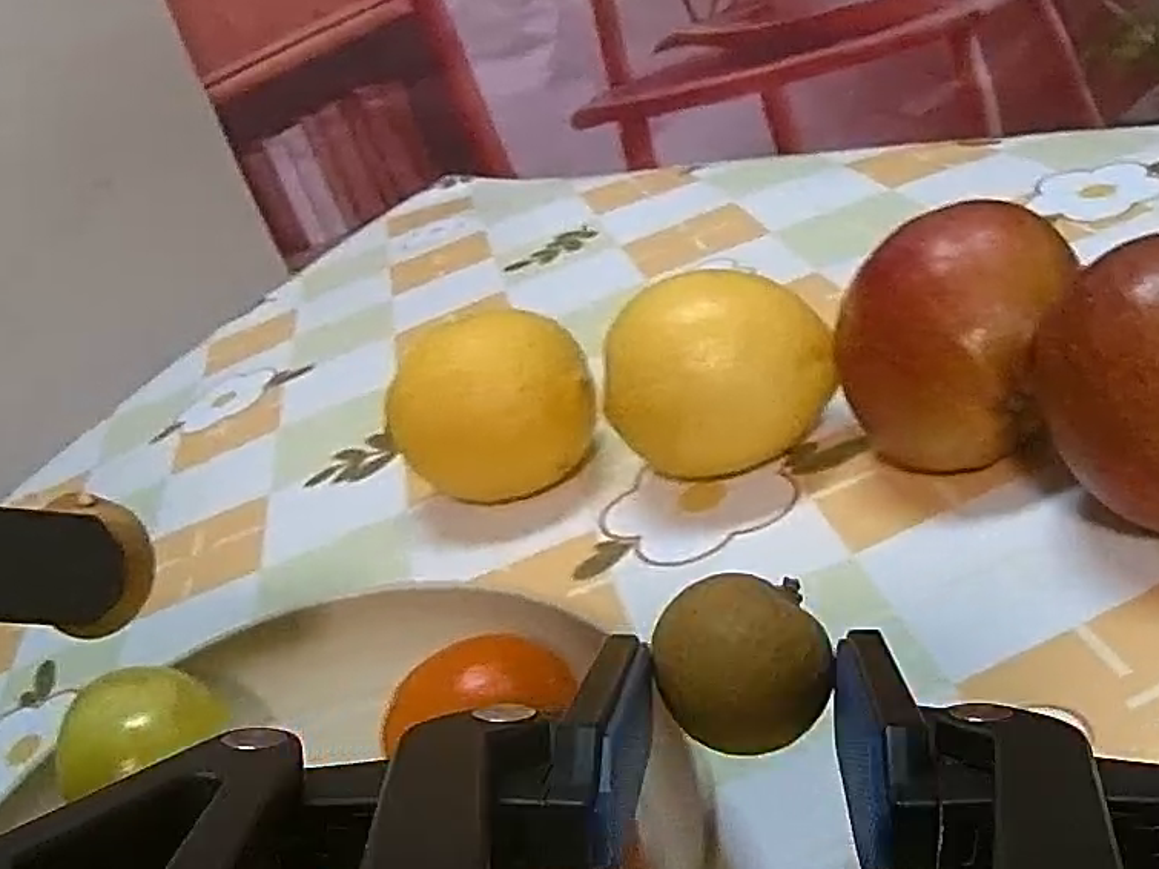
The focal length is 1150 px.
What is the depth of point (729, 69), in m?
0.943
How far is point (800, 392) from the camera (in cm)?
29.6
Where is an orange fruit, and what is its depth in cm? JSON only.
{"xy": [484, 668], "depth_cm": 21.4}
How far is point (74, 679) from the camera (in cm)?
32.3
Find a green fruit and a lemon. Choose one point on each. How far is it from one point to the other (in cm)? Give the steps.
Green fruit: pixel (739, 654), depth ~ 13.6 cm
Lemon: pixel (722, 370), depth ~ 29.1 cm
Offset across the image ~ 3.8 cm
Depth offset = 29.1 - 13.6 = 15.5 cm
Distance = sqrt(offset across the image**2 + depth offset**2) = sqrt(3.8**2 + 15.5**2) = 16.0 cm
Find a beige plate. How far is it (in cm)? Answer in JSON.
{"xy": [321, 668], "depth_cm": 26.3}
